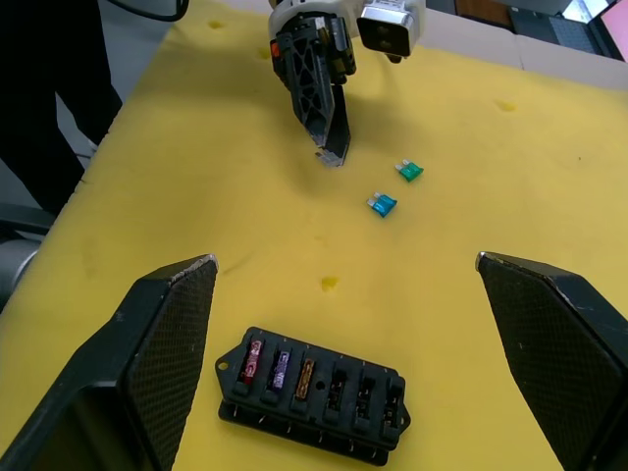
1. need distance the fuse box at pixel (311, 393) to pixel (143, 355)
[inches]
The distance is about 5.7 inches.
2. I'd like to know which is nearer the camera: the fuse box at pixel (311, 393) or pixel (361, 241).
I'd say the fuse box at pixel (311, 393).
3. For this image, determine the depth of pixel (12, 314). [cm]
Looks like 21.0 centimeters.
